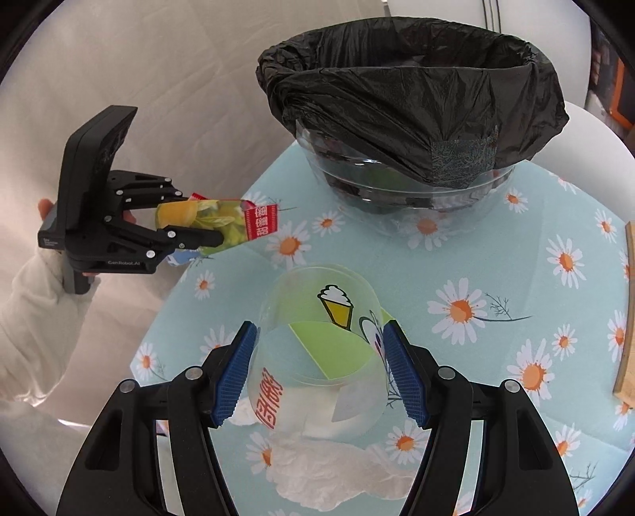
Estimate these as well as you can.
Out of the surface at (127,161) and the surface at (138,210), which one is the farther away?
The surface at (138,210).

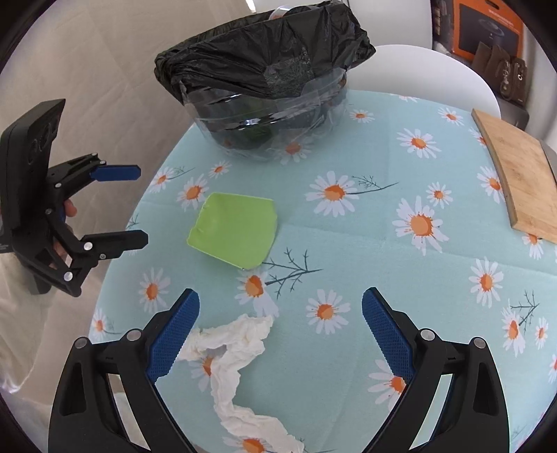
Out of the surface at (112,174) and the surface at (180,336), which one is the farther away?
The surface at (112,174).

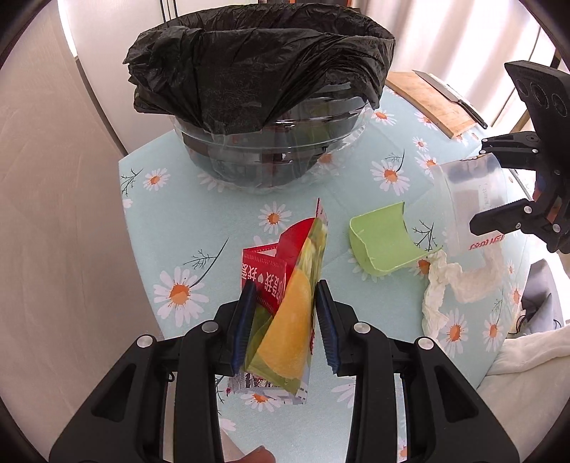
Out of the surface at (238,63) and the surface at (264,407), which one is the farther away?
The surface at (264,407).

